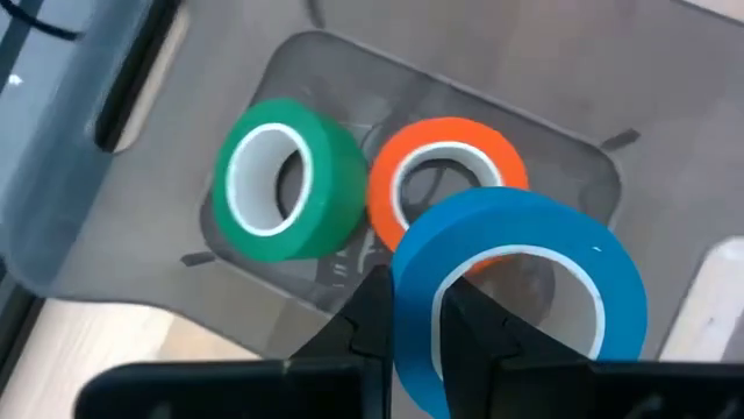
To crop the blue tape roll seen at [492, 221] out of this picture while leaving the green roll seen at [280, 128] in, which edge, right or left, should the crop come from?
A: right
B: left
Answer:
A
With a horizontal ruler's zero at the left edge of the photo, which has the larger reading, the blue tape roll seen at [492, 221] or the green roll seen at [280, 128]?
A: the blue tape roll
B: the green roll
Answer:
A
Which would a tape measure from the camera show a smaller reading for, the green roll seen at [280, 128] or the blue tape roll seen at [492, 221]?
A: the blue tape roll
B: the green roll
Answer:
A
Does reaching the green roll seen at [280, 128] with the camera take a longer move than reaching the blue tape roll seen at [492, 221]?
A: no
B: yes
Answer:
B
